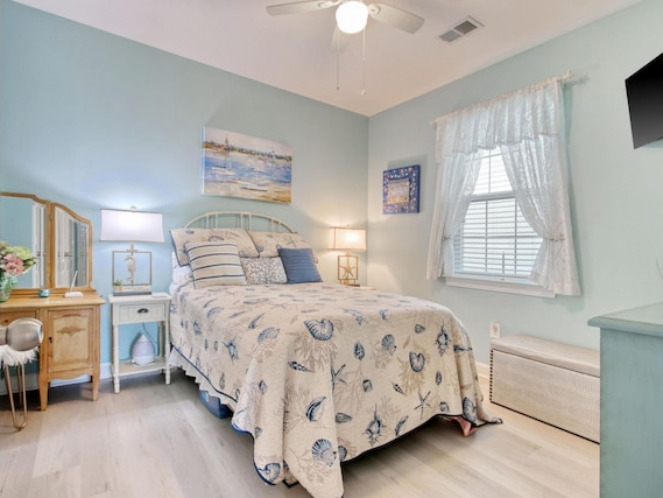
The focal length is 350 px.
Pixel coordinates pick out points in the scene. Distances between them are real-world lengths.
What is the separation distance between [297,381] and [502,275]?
2.36 metres

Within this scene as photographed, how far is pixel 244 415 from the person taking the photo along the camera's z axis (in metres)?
1.50

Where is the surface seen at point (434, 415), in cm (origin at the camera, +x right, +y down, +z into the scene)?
(59, 97, 205)

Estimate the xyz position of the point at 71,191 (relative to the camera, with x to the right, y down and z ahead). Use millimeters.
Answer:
(-2045, -449, 2686)

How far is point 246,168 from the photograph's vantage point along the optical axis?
3536 mm

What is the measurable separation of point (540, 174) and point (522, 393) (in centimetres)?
164

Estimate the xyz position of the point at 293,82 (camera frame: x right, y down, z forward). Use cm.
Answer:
(-40, -173, 362)

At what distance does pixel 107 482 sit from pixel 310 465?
3.19 ft

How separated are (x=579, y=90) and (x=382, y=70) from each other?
5.28 feet

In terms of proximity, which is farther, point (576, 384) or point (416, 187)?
point (416, 187)

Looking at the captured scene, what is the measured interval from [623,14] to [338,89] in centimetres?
234

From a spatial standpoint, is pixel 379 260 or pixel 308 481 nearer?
pixel 308 481

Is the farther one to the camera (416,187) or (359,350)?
(416,187)

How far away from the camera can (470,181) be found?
3.31 metres

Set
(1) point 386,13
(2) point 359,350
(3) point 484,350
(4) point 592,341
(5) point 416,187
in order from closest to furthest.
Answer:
1. (2) point 359,350
2. (1) point 386,13
3. (4) point 592,341
4. (3) point 484,350
5. (5) point 416,187

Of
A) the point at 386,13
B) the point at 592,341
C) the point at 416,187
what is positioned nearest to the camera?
the point at 386,13

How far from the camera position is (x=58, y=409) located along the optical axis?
7.39 ft

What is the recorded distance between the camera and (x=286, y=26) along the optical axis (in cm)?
269

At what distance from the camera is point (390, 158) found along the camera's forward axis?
13.8ft

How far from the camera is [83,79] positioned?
272cm

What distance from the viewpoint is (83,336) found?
2371 mm

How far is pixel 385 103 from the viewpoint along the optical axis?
412 centimetres

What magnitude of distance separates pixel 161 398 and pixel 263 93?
2997 mm
